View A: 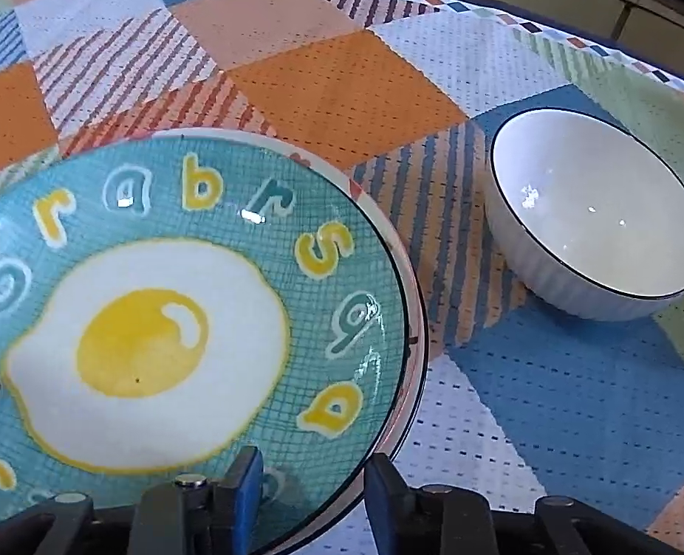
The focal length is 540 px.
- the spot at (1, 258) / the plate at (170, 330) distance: 0.08 m
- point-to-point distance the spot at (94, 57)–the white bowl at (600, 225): 0.36 m
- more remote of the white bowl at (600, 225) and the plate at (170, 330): the white bowl
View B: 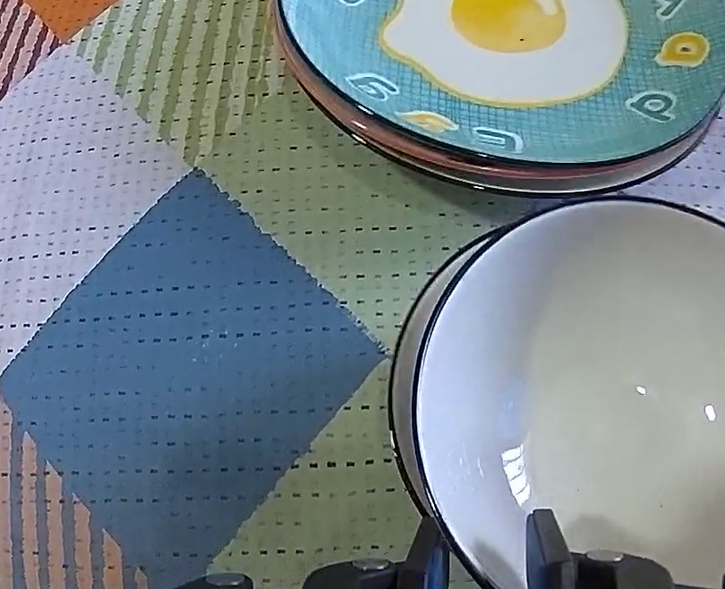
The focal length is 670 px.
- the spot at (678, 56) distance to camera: 0.26 m
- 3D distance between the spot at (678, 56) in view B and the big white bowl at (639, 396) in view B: 0.18 m
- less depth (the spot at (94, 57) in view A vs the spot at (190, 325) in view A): the spot at (190, 325) in view A
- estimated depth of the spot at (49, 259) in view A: 0.20 m
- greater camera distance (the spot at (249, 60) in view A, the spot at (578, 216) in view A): the spot at (249, 60) in view A
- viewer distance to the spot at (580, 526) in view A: 0.08 m
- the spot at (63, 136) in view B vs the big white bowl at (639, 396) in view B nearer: the big white bowl at (639, 396) in view B
